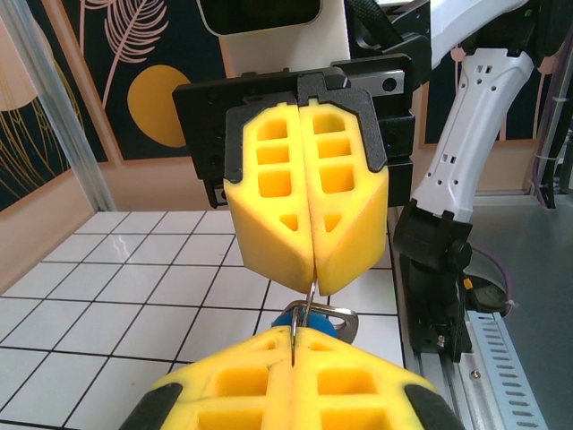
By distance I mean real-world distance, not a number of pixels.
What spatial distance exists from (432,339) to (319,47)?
415mm

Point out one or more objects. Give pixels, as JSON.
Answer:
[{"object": "silvery clasp", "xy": [347, 315]}]

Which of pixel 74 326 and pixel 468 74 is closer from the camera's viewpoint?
pixel 468 74

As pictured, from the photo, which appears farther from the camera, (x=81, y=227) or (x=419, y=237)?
(x=81, y=227)

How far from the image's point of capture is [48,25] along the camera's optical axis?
72.4 cm

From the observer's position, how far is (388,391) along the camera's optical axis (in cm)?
6.2

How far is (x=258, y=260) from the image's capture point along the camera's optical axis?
0.112m

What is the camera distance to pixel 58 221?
0.825 metres

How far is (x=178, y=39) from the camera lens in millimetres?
700

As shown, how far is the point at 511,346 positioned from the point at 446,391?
109mm

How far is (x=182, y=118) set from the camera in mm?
149

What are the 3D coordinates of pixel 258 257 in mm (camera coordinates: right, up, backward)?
(-8, -13, -111)

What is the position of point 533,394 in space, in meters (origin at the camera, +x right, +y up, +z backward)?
(0.271, -0.193, -0.382)

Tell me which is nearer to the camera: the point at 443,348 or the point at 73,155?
the point at 443,348

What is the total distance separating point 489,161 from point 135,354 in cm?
72.8

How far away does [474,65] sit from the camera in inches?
15.42

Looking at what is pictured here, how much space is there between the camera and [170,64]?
0.729m
